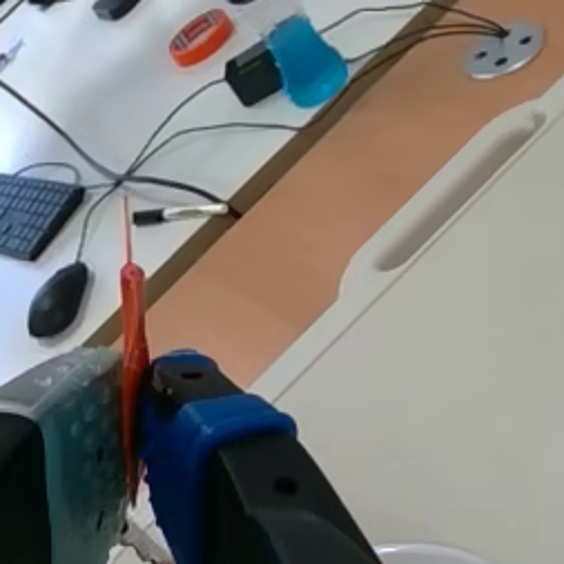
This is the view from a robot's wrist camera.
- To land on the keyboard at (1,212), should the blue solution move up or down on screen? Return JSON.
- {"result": "down"}
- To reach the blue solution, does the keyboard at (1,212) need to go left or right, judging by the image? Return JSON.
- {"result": "right"}
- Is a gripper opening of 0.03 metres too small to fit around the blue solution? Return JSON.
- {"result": true}
